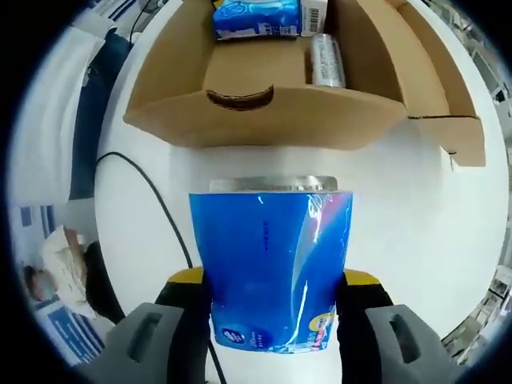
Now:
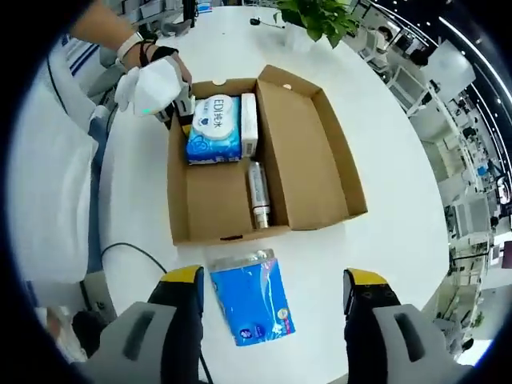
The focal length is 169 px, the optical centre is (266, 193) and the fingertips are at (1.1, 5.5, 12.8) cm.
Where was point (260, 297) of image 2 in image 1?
[287, 281]
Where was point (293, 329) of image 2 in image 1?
[324, 346]
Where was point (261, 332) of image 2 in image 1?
[262, 342]
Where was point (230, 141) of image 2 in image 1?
[282, 3]
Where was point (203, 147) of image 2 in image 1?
[239, 10]
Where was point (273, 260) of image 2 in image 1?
[338, 194]
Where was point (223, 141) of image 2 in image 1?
[271, 3]
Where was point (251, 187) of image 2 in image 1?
[314, 61]
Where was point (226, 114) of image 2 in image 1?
out of view
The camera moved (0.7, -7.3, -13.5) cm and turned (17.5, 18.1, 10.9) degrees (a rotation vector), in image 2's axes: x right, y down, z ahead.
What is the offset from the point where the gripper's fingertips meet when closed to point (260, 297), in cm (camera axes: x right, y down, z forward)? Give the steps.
Match in image 1: (287, 281)
Lens distortion: too large to triangulate
Estimated depth ~ 20.1 cm
Right of the camera ~ -0.9 cm
Down from the camera ~ 14.2 cm
Offset = (right, down, depth) - fingertips = (-0.9, 14.2, 20.1) - (1.1, 5.5, 12.8) = (-2.0, 8.7, 7.3) cm
Is that point where the fingertips would close? no
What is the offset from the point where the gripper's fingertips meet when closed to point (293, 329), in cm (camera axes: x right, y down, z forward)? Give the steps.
Match in image 1: (324, 346)
Lens distortion: noticeable, but triangulation still works here
Without the rotation = (324, 346) rotated by (-17.5, -18.1, -10.9) degrees = (321, 437)
Parallax in y = 437 - 329 = 108 px
Pixels from centre = 437 - 193 = 244 px
Depth = (focal length * move down - pixels from centre * move ahead) / parallax = (169 * (-7.3) - 244 * (-13.5)) / 108 = (-1233.7 - (-3294)) / 108 = 2060.3 / 108 = 19.1 cm
Right of the camera ~ 4.0 cm
Down from the camera ~ 20.3 cm
Offset = (right, down, depth) - fingertips = (4.0, 20.3, 19.1) - (1.1, 5.5, 12.8) = (2.9, 14.8, 6.3) cm
Is that point where the fingertips would close? no
